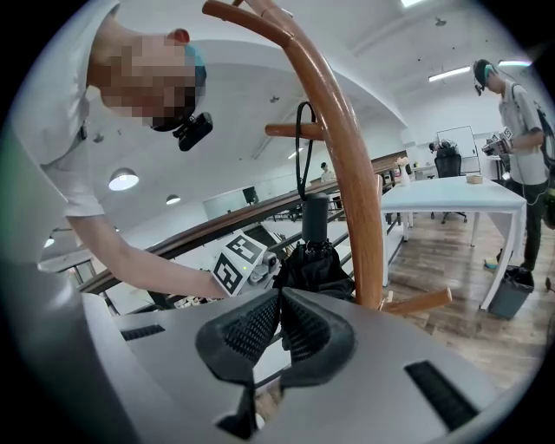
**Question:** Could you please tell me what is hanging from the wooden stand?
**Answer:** A black folding umbrella is hanging by its loop from a peg on the wooden stand.

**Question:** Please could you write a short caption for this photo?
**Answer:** A gripper's view of an umbrella on a wooden stand in a bright workspace.

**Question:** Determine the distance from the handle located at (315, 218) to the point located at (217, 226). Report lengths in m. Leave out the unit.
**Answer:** 0.49

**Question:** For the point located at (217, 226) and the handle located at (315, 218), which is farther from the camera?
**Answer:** point located at (217, 226)

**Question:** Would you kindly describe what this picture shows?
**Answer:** A fisheye view from a gripper shows a wooden stand with a black umbrella on it, a person in a white shirt leaning in on the left, and another person standing near a white table in a bright office-like room.

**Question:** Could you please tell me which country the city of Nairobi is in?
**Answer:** Kenya

